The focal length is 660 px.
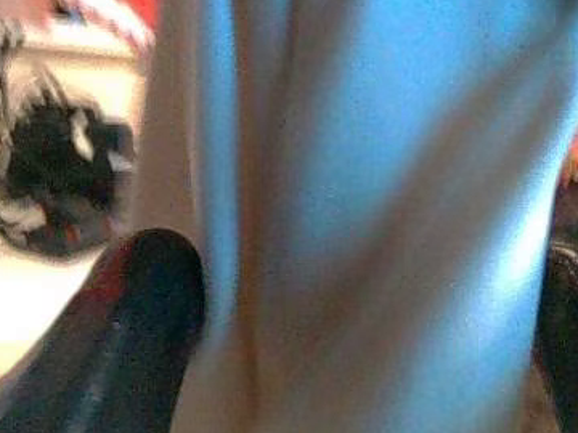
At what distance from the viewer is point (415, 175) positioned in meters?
0.088

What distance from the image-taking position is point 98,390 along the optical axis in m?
0.064

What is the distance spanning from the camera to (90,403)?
0.063 meters

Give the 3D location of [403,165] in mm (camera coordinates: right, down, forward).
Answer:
(16, -7, 89)

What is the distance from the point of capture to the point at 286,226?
9.4 cm

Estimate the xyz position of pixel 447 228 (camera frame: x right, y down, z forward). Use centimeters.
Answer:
(2.0, 0.2, 8.3)

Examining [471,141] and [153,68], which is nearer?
[471,141]

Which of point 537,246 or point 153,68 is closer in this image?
point 537,246

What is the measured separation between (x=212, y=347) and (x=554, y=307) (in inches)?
1.92

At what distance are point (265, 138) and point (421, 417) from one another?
0.043 meters

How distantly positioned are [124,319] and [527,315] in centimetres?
4.9

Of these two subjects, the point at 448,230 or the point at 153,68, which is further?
the point at 153,68

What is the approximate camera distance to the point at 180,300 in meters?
0.087

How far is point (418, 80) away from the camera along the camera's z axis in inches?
3.44

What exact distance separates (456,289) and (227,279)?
0.035m

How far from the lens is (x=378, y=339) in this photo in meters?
0.086

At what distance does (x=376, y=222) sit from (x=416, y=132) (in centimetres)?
1.3

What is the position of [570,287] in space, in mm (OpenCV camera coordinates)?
(36, 9, 82)

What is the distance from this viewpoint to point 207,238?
0.322ft

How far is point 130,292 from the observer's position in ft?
0.264

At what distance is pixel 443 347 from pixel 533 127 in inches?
1.19
